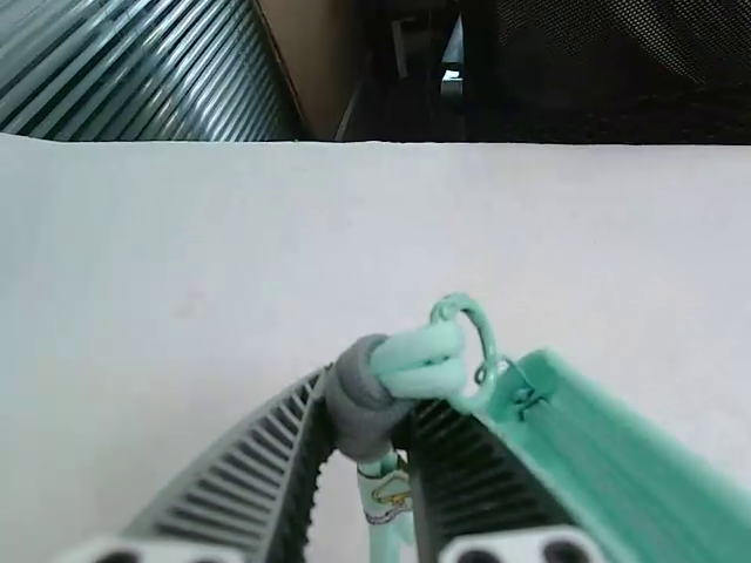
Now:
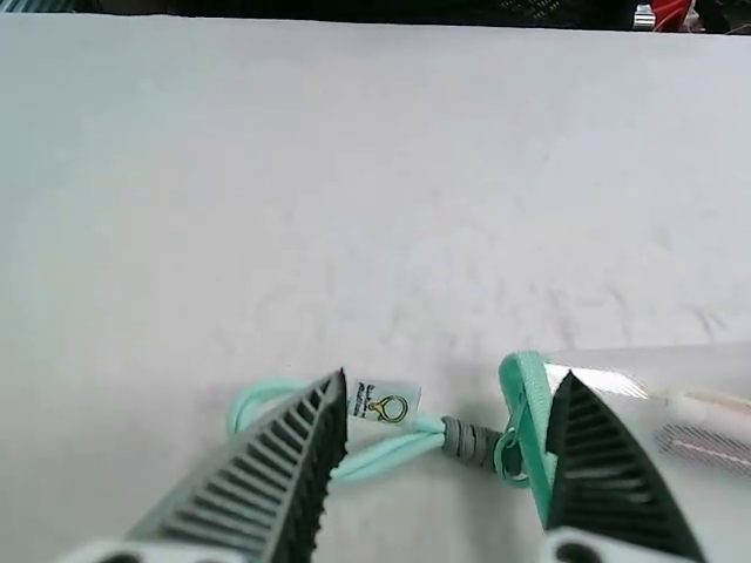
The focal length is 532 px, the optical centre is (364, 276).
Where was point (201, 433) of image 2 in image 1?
out of view
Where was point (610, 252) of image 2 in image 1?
out of view
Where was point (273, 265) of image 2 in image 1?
hidden
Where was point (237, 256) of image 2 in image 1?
hidden
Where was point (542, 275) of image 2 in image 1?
out of view
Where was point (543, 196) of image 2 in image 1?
out of view
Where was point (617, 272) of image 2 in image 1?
out of view
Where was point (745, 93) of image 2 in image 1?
out of view
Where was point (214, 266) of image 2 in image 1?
hidden
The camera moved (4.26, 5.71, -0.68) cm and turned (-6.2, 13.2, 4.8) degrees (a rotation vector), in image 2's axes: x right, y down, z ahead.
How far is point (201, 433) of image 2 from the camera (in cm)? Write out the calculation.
Match in image 1: out of view, so can't triangulate
Depth by eye ≈ 24.2 cm
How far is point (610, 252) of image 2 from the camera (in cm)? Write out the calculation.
Match in image 1: out of view, so can't triangulate
Depth by eye ≈ 29.5 cm
